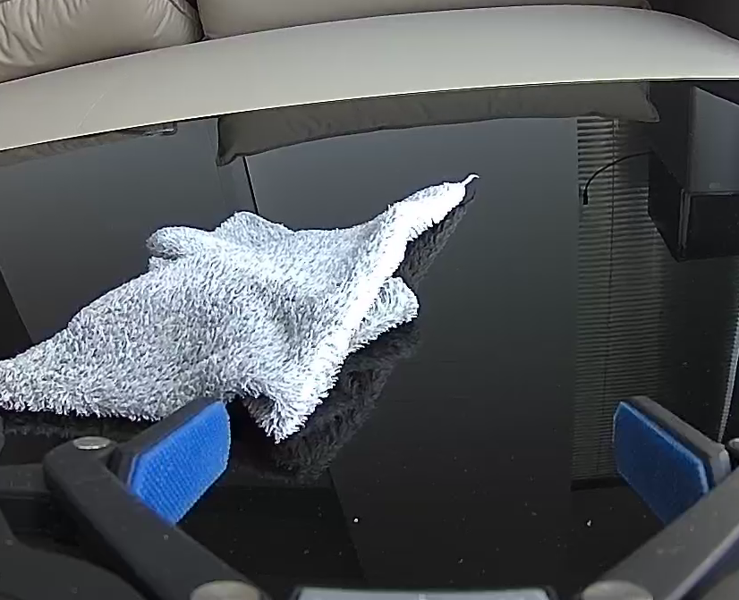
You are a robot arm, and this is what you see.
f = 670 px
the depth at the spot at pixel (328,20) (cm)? 123.1 centimetres from the camera.
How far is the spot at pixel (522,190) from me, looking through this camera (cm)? Its depth is about 38.6 centimetres.
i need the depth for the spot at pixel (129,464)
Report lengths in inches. Roughly 3.8 inches from the viewpoint.
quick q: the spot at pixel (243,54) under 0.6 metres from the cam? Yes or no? no
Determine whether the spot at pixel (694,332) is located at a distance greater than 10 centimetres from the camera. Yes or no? yes
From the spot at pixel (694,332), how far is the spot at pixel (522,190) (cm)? Looks like 16.1 centimetres.
